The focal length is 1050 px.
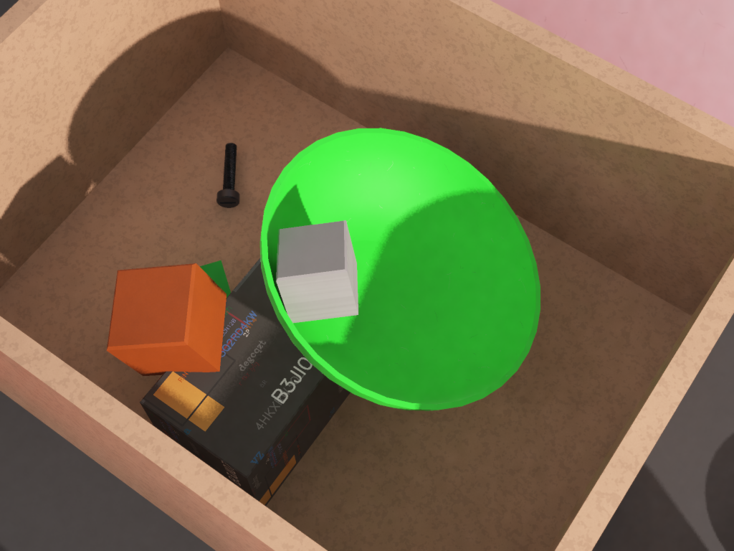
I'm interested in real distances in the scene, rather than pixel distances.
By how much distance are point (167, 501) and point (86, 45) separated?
27.0 centimetres

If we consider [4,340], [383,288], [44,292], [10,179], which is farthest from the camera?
[44,292]

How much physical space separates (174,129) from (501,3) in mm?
773

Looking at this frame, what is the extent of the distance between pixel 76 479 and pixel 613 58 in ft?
2.852

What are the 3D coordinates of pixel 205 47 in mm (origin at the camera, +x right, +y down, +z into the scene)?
(-113, -160, 734)

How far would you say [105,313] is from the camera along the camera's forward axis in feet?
2.189

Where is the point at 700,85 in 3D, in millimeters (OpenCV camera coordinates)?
(365, -208, 1145)

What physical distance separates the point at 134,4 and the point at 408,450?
317mm

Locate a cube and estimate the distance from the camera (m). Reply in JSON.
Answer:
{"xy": [167, 320], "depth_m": 0.536}

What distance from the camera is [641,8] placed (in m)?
1.154

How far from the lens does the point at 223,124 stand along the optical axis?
0.731m

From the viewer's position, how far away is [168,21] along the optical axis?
0.677 metres

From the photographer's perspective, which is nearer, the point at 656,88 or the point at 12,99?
the point at 656,88

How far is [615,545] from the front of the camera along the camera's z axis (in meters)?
0.603

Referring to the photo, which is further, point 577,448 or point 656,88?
point 577,448

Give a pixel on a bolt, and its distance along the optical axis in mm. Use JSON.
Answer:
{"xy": [229, 184], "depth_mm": 696}

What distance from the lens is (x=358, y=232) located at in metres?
0.586

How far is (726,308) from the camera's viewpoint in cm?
48.2

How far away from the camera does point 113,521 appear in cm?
61.1
